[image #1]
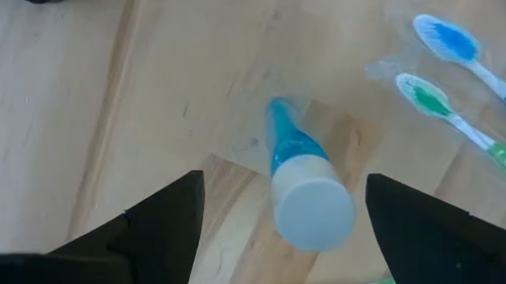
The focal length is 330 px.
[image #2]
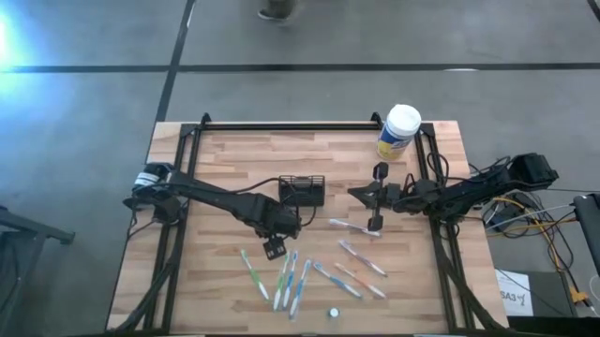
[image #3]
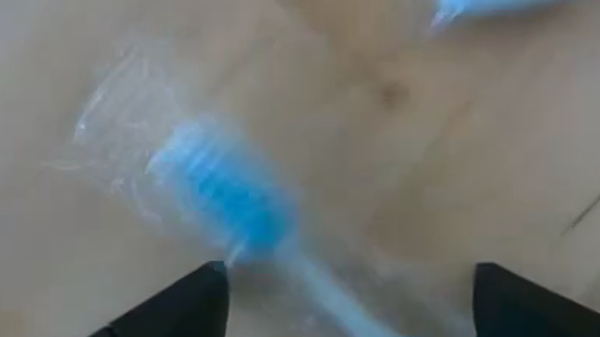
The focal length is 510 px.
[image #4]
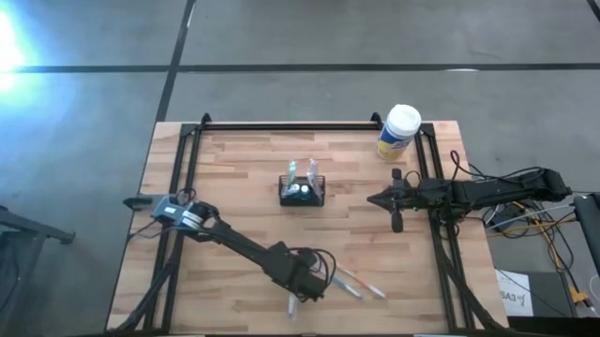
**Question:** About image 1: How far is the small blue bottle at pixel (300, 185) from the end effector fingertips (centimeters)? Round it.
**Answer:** About 2 cm straight-line.

